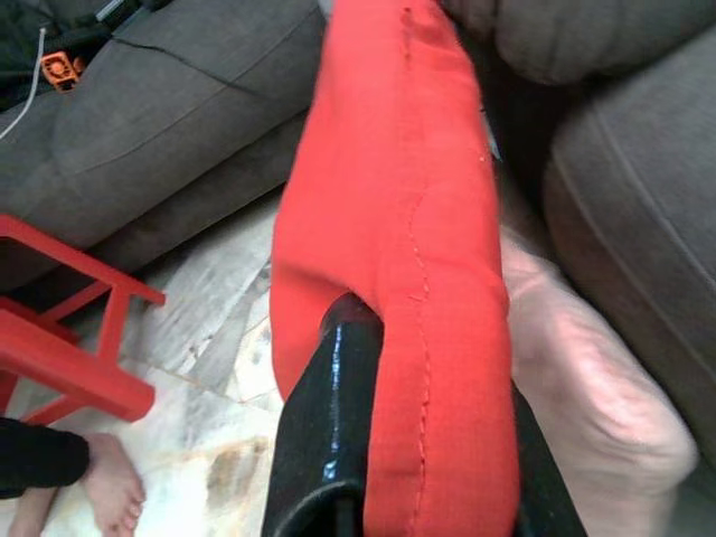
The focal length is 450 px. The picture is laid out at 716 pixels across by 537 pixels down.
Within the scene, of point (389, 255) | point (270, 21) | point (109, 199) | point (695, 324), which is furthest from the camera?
point (109, 199)

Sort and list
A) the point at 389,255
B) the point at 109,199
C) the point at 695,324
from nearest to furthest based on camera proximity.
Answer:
the point at 389,255
the point at 695,324
the point at 109,199

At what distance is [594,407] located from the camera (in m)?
0.250

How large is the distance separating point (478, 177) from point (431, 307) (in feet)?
0.109

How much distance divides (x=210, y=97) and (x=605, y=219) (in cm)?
76.7

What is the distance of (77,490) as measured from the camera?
92.5 cm

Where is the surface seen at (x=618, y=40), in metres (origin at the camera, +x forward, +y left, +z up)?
(0.232, -0.134, 0.114)

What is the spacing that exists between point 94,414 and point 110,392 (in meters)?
0.173

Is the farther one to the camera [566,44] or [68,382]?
[68,382]

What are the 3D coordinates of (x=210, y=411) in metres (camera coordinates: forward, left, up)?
(0.874, 0.284, -0.287)

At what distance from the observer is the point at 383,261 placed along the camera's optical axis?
70 mm

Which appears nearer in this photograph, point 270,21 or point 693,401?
point 693,401

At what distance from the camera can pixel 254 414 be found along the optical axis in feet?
2.696

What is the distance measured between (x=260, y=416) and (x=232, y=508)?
14.9 cm

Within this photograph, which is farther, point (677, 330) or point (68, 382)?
point (68, 382)

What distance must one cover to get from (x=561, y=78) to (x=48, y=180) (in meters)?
0.988

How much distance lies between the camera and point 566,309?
0.303m

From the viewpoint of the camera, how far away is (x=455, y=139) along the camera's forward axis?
0.096 metres

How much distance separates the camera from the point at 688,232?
0.689ft

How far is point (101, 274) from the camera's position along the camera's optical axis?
1018mm

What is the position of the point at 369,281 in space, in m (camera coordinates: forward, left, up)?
(0.073, -0.002, -0.003)

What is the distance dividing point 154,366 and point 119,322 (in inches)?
4.93

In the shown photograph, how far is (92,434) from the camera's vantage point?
905 millimetres
